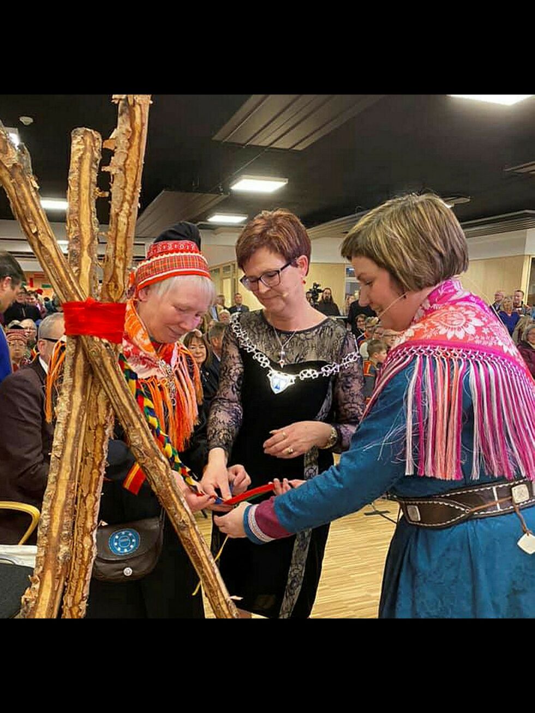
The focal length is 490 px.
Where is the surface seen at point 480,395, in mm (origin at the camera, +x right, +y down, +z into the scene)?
(310, 56, 718)

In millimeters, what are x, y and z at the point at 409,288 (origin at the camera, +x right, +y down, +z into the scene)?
(229, -109, 794)

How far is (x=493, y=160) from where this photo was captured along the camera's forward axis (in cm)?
496

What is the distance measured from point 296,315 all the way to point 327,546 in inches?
76.0

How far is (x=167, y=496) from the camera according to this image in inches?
23.9

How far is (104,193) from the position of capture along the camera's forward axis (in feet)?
1.95

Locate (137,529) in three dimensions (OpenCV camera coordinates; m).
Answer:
(-0.23, 0.31, 0.87)

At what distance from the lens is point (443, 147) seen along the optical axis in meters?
4.50

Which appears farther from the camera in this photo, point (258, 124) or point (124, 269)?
point (258, 124)

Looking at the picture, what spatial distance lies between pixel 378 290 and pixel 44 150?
16.0 ft

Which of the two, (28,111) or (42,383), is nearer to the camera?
(42,383)

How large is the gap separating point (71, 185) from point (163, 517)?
60 centimetres

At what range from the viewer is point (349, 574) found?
2.35 m

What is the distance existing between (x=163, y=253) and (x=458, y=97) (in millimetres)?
3113

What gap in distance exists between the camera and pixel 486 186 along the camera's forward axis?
6125mm

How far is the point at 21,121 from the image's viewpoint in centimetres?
396

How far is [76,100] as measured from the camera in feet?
11.3

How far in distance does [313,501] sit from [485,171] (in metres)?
5.63

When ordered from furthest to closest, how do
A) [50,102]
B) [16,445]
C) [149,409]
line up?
[50,102] → [16,445] → [149,409]

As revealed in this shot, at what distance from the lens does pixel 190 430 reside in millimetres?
1073

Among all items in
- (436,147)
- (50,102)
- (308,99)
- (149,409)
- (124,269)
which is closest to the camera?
(124,269)

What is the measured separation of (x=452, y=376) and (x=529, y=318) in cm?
428

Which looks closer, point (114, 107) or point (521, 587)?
point (521, 587)
